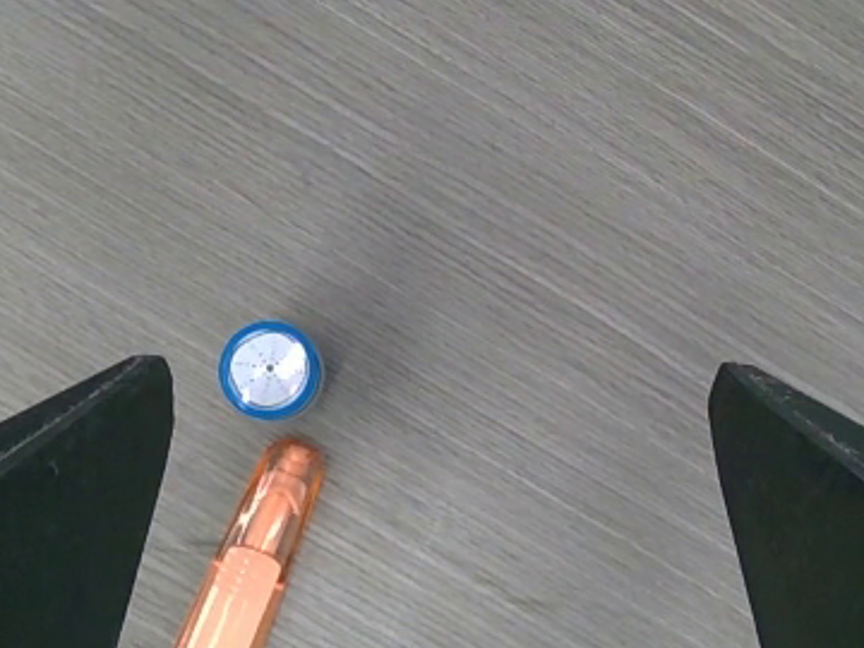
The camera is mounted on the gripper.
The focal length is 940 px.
<question>How far does the camera sit from the orange marker (mm)?</question>
<answer>297</answer>
<question>Which way should I jog the tool to line it up with the orange marker, left or right?</question>
<answer>left</answer>
